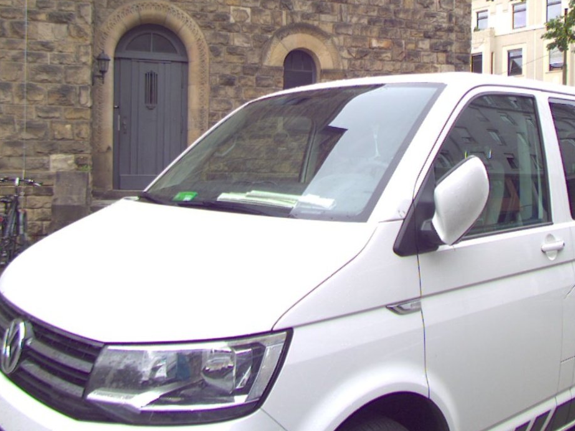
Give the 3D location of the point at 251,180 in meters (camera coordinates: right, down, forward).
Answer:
(-0.16, -0.16, 2.93)

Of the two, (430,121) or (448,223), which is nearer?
(430,121)

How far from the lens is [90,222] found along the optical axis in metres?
2.68

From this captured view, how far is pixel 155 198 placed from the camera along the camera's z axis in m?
2.89

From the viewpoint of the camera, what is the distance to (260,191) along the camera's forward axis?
275 centimetres

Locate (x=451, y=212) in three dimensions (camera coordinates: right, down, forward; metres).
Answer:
(0.85, -0.02, 3.17)

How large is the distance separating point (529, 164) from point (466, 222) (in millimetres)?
417

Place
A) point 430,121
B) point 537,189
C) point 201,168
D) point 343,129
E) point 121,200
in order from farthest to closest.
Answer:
point 343,129 > point 201,168 > point 121,200 > point 537,189 > point 430,121

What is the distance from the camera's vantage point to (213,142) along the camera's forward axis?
346cm

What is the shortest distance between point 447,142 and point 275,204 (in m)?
0.69

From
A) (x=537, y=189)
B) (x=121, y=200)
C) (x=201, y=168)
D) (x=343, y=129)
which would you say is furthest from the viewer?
(x=343, y=129)

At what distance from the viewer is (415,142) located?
7.29 ft

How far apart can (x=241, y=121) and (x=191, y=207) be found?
4.04ft

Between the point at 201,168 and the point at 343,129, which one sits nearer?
the point at 201,168

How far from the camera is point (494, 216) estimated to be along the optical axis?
2.95 m

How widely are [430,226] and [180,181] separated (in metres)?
1.35

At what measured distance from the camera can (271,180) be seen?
9.54ft

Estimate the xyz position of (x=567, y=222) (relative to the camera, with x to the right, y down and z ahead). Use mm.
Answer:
(1296, 25, 2849)

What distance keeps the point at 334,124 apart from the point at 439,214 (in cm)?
109

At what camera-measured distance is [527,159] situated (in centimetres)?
290

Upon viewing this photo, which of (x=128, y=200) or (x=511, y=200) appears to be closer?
(x=511, y=200)

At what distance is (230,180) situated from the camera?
9.94ft

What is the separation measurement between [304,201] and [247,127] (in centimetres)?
134
